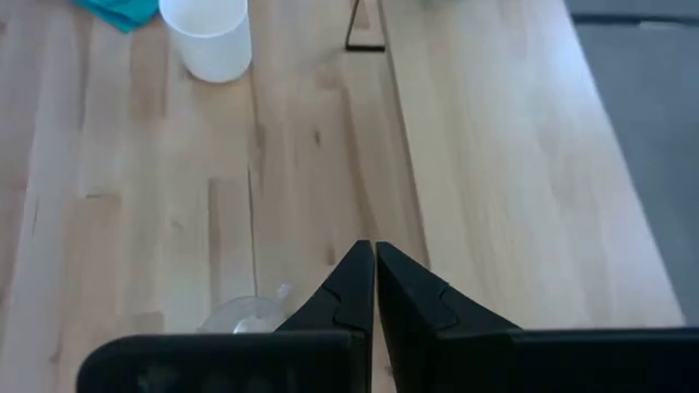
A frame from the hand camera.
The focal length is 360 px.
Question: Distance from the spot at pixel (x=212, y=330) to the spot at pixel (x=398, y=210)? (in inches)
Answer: approx. 9.3 in

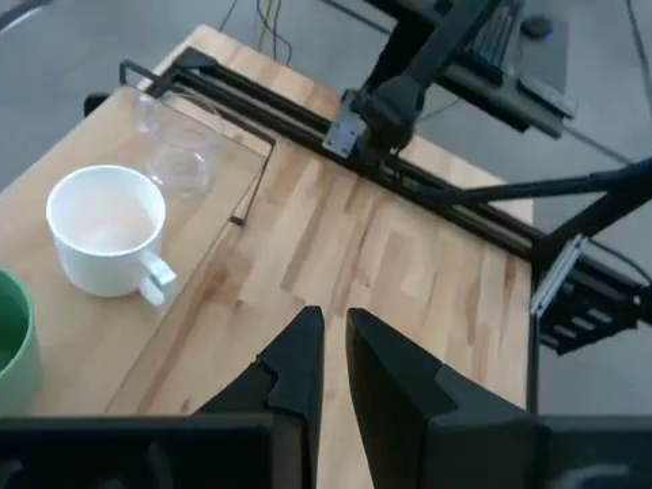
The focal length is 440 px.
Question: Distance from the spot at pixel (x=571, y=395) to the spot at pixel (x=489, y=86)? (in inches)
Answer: approx. 49.8 in

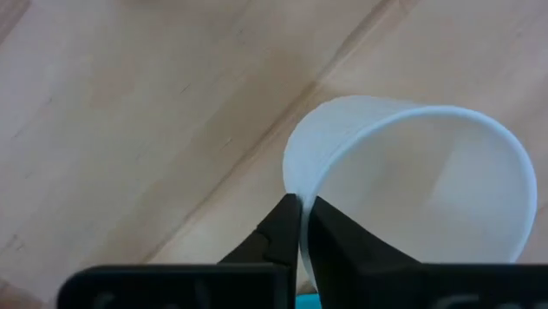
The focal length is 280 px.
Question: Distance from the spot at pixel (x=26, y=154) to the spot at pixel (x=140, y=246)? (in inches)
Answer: approx. 3.6 in

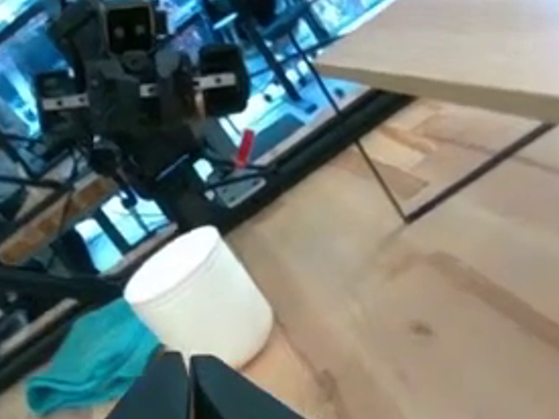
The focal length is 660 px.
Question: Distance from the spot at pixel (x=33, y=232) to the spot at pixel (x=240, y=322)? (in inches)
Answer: approx. 54.6 in

